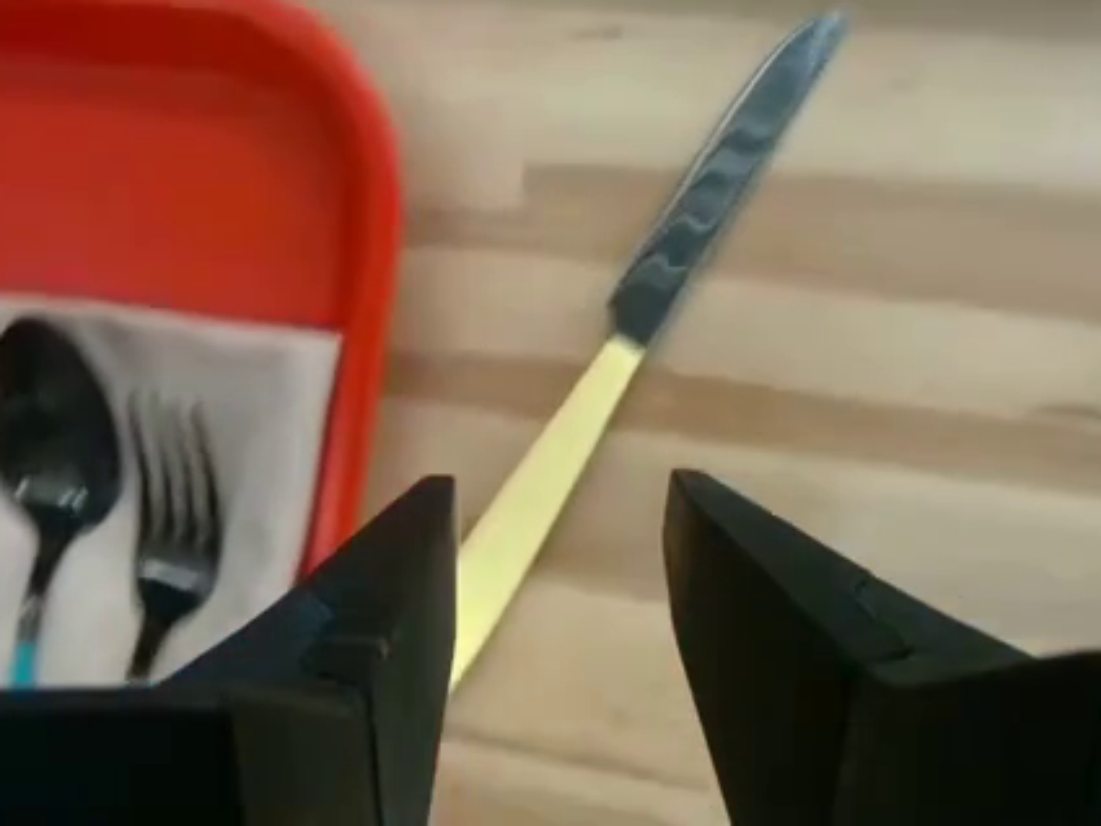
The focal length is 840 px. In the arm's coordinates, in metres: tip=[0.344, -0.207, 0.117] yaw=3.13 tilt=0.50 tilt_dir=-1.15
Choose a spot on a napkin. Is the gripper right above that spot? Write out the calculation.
Napkin: pixel (239, 368)
Where the gripper would land: (618, 472)
Gap right in the picture ≈ -0.096 m
Gap up in the picture ≈ 0.027 m
Picture right, in the arm's axes = (cos(yaw), sin(yaw)) = (cos(3.13), sin(3.13)) = (-1.000, 0.012)
Picture up, in the arm's axes = (-sin(yaw), cos(yaw)) = (-0.012, -1.000)
Move = gap right × picture right + gap up × picture up = -0.096 × (-1.000, 0.012) + 0.027 × (-0.012, -1.000) = (0.096, -0.028) m
Goal = tip + move = (0.344, -0.207) + (0.096, -0.028) = (0.440, -0.235) m
Length of the move = √(0.096² + (-0.028)²) = 0.100 m
Lined up (within 0.02 m)? 0.100 ≥ 0.02, so no
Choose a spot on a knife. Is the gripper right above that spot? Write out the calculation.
Knife: pixel (516, 524)
Where the gripper would land: (618, 472)
Gap right in the picture ≈ -0.027 m
Gap up in the picture ≈ -0.014 m
Picture right, in the arm's axes = (cos(yaw), sin(yaw)) = (cos(3.13), sin(3.13)) = (-1.000, 0.012)
Picture up, in the arm's axes = (-sin(yaw), cos(yaw)) = (-0.012, -1.000)
Move = gap right × picture right + gap up × picture up = -0.027 × (-1.000, 0.012) + (-0.014) × (-0.012, -1.000) = (0.027, 0.014) m
Goal = tip + move = (0.344, -0.207) + (0.027, 0.014) = (0.371, -0.193) m
Length of the move = √(0.027² + 0.014²) = 0.030 m
Lined up (within 0.02 m)? 0.030 ≥ 0.02, so no
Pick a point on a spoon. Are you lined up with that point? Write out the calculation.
Spoon: pixel (50, 420)
Where the gripper would land: (618, 472)
Gap right in the picture ≈ -0.147 m
Gap up in the picture ≈ 0.013 m
Picture right, in the arm's axes = (cos(yaw), sin(yaw)) = (cos(3.13), sin(3.13)) = (-1.000, 0.012)
Picture up, in the arm's axes = (-sin(yaw), cos(yaw)) = (-0.012, -1.000)
Move = gap right × picture right + gap up × picture up = -0.147 × (-1.000, 0.012) + 0.013 × (-0.012, -1.000) = (0.147, -0.015) m
Goal = tip + move = (0.344, -0.207) + (0.147, -0.015) = (0.491, -0.222) m
Length of the move = √(0.147² + (-0.015)²) = 0.148 m
Lined up (within 0.02 m)? 0.148 ≥ 0.02, so no
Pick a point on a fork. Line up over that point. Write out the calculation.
Fork: pixel (177, 555)
Where the gripper would land: (618, 472)
Gap right in the picture ≈ -0.118 m
Gap up in the picture ≈ -0.023 m
Picture right, in the arm's axes = (cos(yaw), sin(yaw)) = (cos(3.13), sin(3.13)) = (-1.000, 0.012)
Picture up, in the arm's axes = (-sin(yaw), cos(yaw)) = (-0.012, -1.000)
Move = gap right × picture right + gap up × picture up = -0.118 × (-1.000, 0.012) + (-0.023) × (-0.012, -1.000) = (0.118, 0.022) m
Goal = tip + move = (0.344, -0.207) + (0.118, 0.022) = (0.462, -0.185) m
Length of the move = √(0.118² + 0.022²) = 0.120 m
Lined up before moving (within 0.02 m)? 0.120 ≥ 0.02, so no
